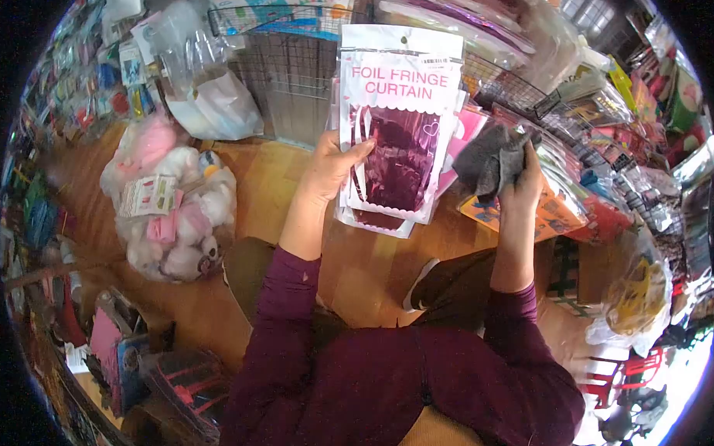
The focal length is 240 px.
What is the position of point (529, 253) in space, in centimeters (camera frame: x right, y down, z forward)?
(25.9, 4.6, 28.6)

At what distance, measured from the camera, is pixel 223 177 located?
2.436 feet

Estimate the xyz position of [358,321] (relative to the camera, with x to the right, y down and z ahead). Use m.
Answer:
(0.005, 0.329, 0.746)

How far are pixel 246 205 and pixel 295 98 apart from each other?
46.8 cm

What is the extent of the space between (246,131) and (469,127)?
2.300ft

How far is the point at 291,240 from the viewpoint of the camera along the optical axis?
0.318 meters

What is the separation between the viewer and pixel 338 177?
0.964ft

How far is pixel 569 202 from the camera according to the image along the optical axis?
16.44 inches

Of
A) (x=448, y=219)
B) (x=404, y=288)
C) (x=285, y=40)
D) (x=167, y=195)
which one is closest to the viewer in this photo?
(x=285, y=40)

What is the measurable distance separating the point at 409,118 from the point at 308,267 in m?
0.236

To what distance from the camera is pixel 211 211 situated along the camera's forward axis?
662 millimetres

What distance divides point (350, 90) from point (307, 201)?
152mm

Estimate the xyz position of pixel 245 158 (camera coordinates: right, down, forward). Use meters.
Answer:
(-0.488, -0.282, 0.926)

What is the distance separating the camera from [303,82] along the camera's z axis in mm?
614

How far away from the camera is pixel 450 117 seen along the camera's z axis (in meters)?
0.248

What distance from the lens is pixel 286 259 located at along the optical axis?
32.0 centimetres

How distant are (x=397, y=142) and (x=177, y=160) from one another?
0.805m

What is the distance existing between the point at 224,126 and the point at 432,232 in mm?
876

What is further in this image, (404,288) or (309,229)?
(404,288)

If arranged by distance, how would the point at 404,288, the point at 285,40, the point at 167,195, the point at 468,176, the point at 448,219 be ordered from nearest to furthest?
the point at 468,176 → the point at 285,40 → the point at 167,195 → the point at 404,288 → the point at 448,219

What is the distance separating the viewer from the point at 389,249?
0.863m

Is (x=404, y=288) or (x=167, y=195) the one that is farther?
(x=404, y=288)

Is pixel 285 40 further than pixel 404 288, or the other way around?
pixel 404 288
